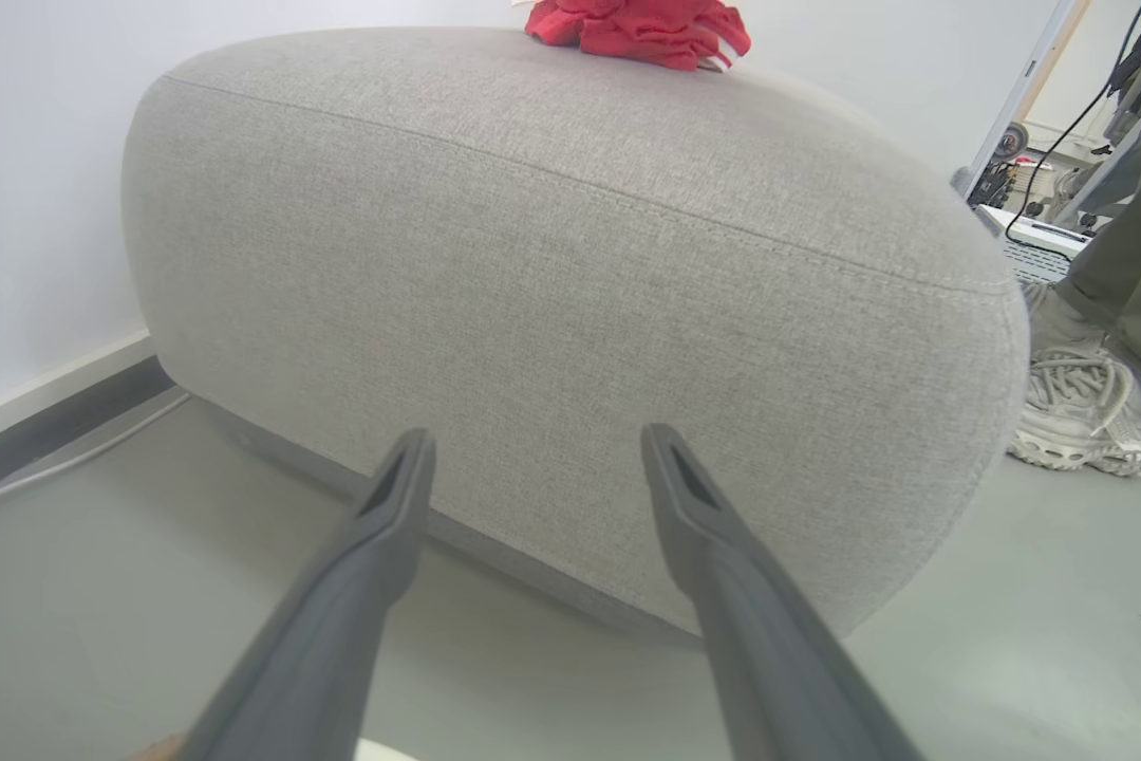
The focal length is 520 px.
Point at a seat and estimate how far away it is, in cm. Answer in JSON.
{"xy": [547, 263], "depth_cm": 23.8}
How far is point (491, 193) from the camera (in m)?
0.243
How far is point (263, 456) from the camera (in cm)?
47.5
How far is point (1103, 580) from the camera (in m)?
0.503
